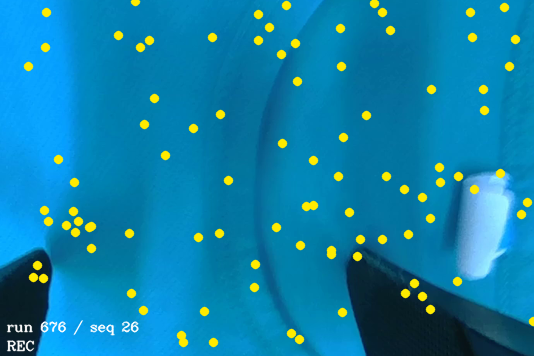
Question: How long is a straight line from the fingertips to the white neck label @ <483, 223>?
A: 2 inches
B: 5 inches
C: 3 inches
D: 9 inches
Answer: C

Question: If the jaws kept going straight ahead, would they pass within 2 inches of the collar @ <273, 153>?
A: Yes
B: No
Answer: A

